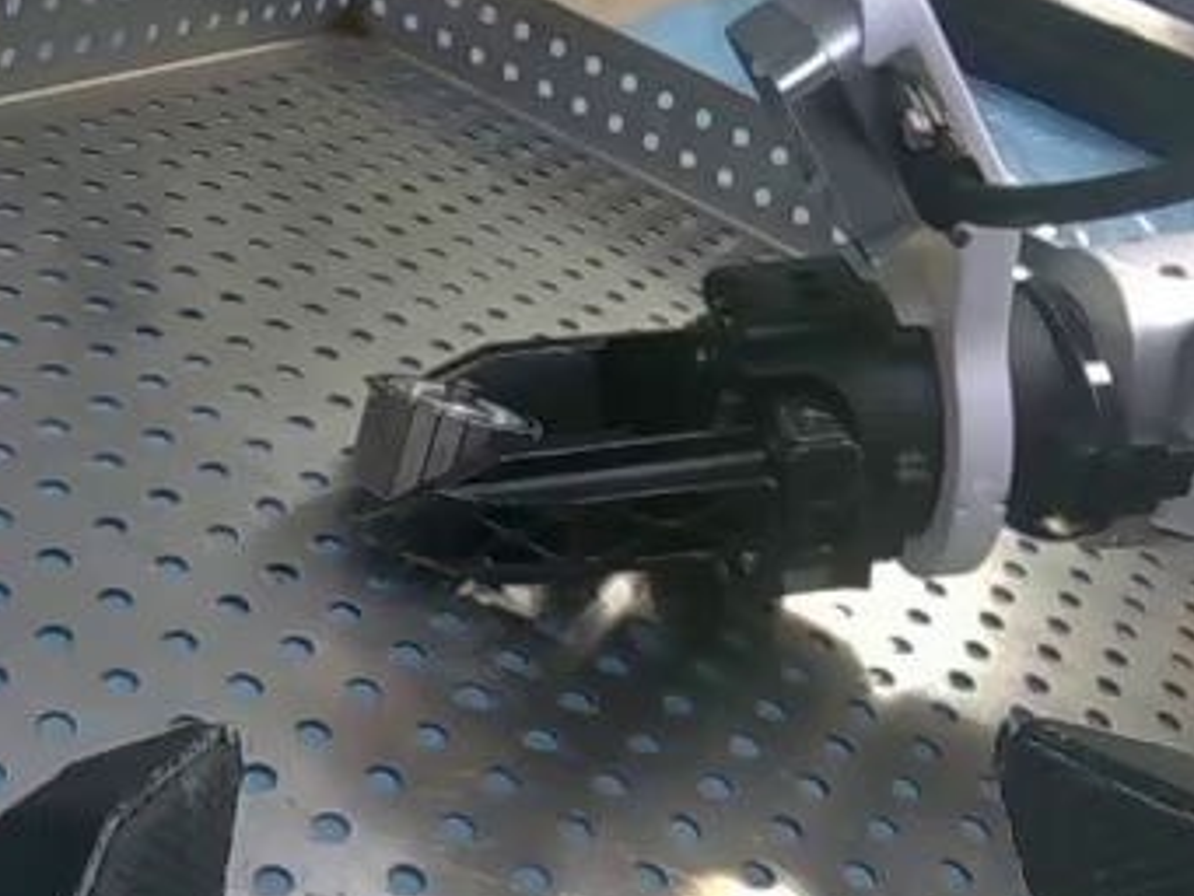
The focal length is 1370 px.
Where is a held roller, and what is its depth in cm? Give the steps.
Pixel: (435, 435)
Edge pixels: (355, 439), (540, 439)
Span in pixels = 540 - 355 = 185 px
Real span: about 3.8 cm
Distance = focal length * real span / span in pixels = 1370 * 3.8 / 185 = 28.1 cm
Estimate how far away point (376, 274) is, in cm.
36.4
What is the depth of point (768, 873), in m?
0.23
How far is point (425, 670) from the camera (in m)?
0.25
